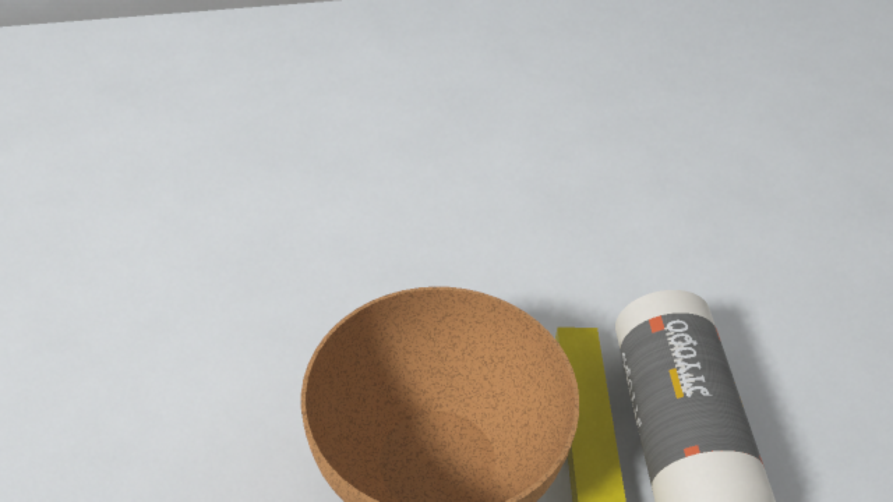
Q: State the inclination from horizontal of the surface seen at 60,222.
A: 0 deg
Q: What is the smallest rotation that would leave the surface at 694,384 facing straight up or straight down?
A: 8 deg
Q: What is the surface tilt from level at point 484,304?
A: 86 deg
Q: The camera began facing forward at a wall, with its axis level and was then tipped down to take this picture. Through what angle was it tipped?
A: 45 deg
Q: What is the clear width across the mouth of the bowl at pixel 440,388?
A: 11.3 cm
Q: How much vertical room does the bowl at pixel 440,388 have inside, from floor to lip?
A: 5.8 cm
